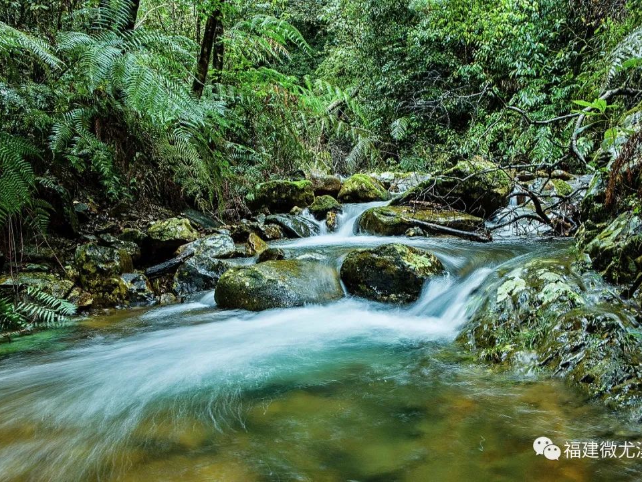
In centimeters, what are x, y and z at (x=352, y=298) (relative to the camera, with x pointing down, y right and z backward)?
(63, 34, -450)

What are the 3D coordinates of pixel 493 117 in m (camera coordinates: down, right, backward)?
(-3.33, 4.65, -10.99)

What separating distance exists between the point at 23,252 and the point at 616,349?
5051 millimetres

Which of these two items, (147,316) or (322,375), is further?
(147,316)

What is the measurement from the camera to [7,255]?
160 inches

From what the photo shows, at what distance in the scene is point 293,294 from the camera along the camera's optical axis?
4.40 m

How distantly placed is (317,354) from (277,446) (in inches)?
51.7

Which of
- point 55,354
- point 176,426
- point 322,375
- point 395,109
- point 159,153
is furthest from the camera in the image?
point 395,109

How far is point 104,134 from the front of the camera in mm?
4782

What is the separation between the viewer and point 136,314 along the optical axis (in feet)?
13.9

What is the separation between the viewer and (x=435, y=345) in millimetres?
3122

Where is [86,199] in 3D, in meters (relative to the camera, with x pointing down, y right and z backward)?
(-0.54, -3.05, -5.25)

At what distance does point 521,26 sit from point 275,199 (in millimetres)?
8086

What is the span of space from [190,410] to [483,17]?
493 inches

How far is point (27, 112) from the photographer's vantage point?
362cm

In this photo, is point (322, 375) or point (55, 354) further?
point (55, 354)

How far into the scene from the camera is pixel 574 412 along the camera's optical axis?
74.9 inches

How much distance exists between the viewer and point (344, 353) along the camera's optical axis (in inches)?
121

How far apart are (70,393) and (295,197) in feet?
22.3

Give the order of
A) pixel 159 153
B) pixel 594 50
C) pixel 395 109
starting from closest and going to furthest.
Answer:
1. pixel 159 153
2. pixel 594 50
3. pixel 395 109

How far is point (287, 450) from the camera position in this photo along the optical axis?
1747 millimetres

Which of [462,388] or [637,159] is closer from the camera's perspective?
[462,388]

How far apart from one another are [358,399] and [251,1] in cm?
671
